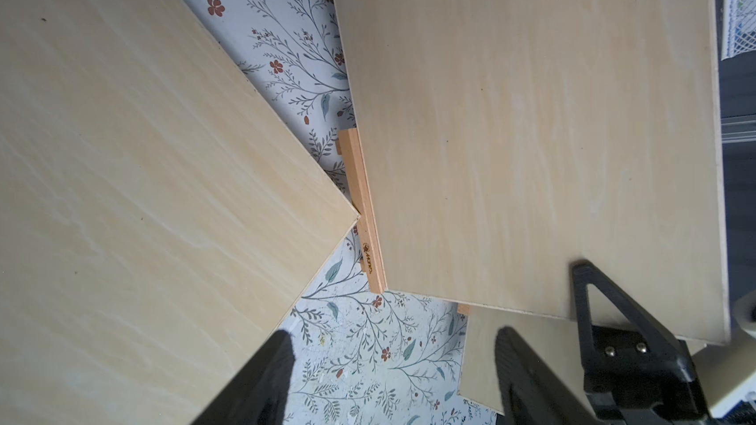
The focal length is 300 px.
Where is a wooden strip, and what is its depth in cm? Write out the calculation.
Pixel: (349, 136)
Endpoints: (346, 129), (378, 293)
Size in pixels = √((378 − 346)² + (293 − 129)²) = 167 px
True size ≈ 18.7 cm
Distance from the camera = focal length × true size / size in pixels = 300 × 18.7 / 167 = 33.6 cm
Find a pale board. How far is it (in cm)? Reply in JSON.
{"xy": [529, 37], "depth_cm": 22.0}
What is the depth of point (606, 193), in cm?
21.7
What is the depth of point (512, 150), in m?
0.245
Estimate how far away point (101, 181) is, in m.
0.210
